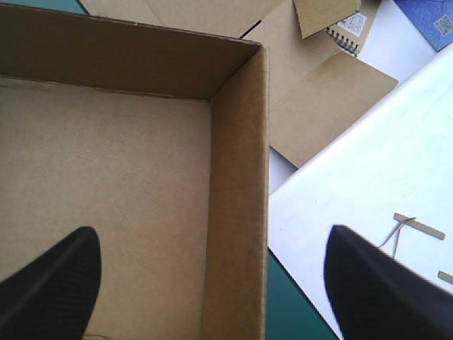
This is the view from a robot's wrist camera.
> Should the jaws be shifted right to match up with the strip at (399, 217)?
yes
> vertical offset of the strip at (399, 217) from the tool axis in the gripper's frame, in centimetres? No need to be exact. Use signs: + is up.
-10
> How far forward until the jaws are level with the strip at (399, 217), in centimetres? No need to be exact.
20
